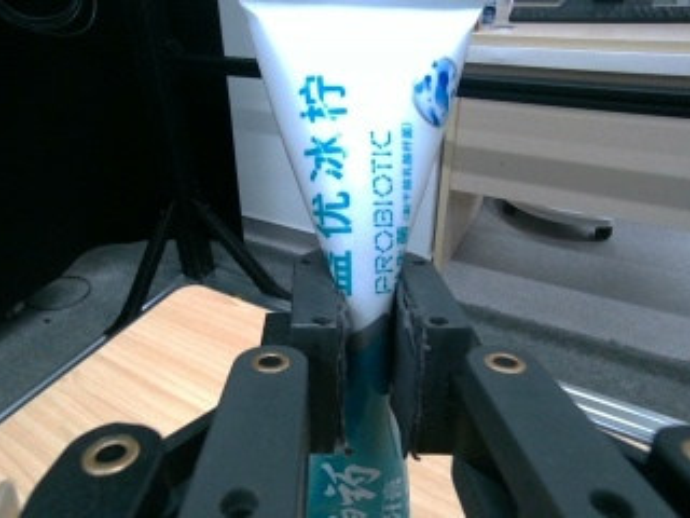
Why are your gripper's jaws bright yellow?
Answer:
They aren't yellow; they're black.
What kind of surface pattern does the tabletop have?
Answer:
The tabletop has a light wood-grain pattern.
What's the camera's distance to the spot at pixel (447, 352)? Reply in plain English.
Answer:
Relative to the camera, the spot at pixel (447, 352) sits at a depth of 77mm.
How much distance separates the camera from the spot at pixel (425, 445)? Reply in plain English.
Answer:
From the lens, the spot at pixel (425, 445) is about 82mm away.
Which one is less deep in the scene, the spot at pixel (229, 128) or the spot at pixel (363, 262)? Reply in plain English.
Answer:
Between the spot at pixel (229, 128) and the spot at pixel (363, 262), the one more in the foreground is the spot at pixel (363, 262).
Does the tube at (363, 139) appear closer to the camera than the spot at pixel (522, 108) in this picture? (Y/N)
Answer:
Y
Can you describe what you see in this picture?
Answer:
Your black gripper is holding a white and teal toothpaste tube above a light wooden table, with a desk and a grey floor in the background.
